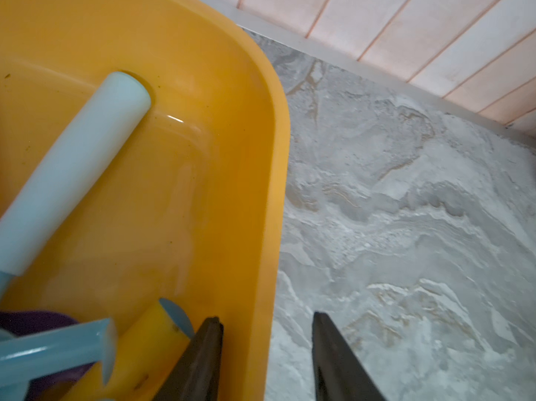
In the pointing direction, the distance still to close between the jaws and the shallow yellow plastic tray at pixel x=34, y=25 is 0.08 meters.
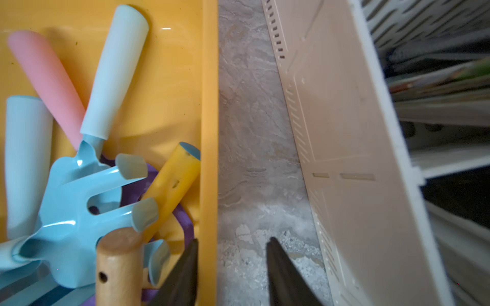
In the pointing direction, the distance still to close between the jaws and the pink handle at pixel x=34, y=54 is 0.08 meters.
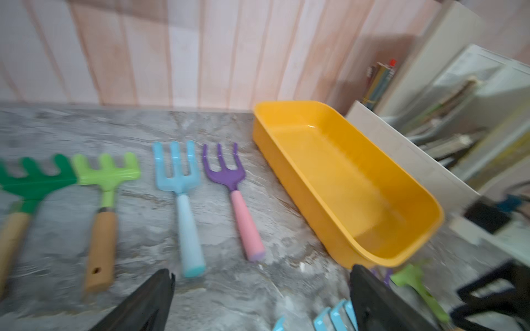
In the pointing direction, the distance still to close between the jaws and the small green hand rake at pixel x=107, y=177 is 0.17 meters.
